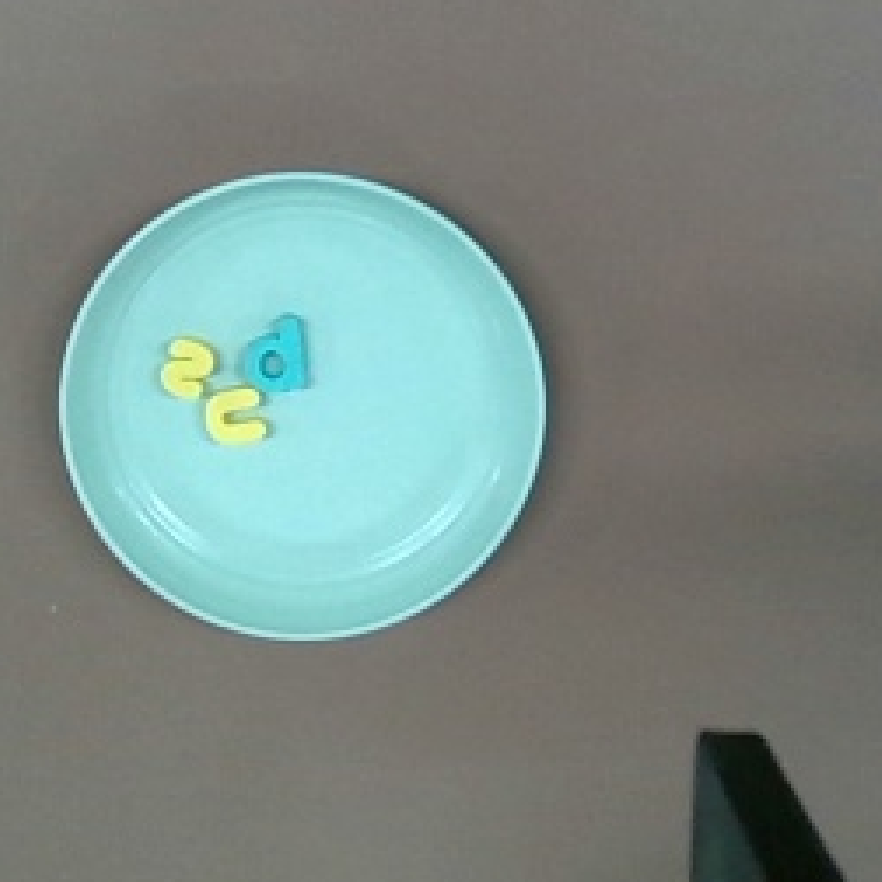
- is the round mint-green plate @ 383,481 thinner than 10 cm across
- Nope.
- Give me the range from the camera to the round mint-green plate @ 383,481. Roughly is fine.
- Approximately 58 cm.
